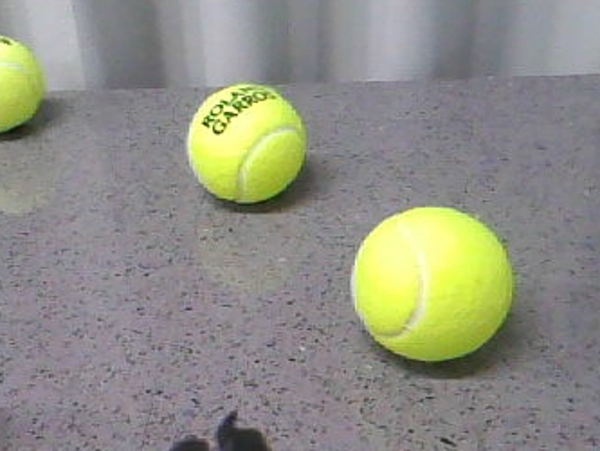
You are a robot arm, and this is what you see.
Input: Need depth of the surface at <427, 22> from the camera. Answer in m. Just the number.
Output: 0.651
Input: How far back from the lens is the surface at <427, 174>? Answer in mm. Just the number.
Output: 543
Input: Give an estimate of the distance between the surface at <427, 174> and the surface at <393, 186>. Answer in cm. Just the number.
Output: 2.7
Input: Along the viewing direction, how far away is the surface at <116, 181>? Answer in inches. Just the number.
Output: 21.4
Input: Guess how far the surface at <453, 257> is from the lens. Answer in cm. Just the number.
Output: 36.8
